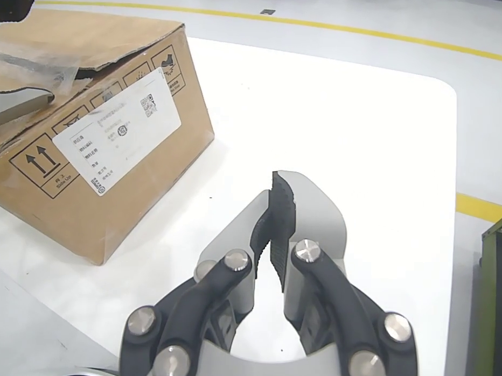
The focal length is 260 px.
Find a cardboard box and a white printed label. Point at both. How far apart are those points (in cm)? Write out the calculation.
Cardboard box: pixel (13, 163), depth ≈ 18.5 cm
White printed label: pixel (111, 139), depth ≈ 25.2 cm
Offset across the image ≈ 4.6 cm
Depth offset = 25.2 - 18.5 = 6.7 cm
Straight-line distance = sqrt(offset across the image^2 + depth offset^2) = sqrt(4.6^2 + 6.7^2) = 8.1 cm
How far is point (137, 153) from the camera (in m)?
0.286
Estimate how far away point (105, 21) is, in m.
0.294
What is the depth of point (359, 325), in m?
0.067
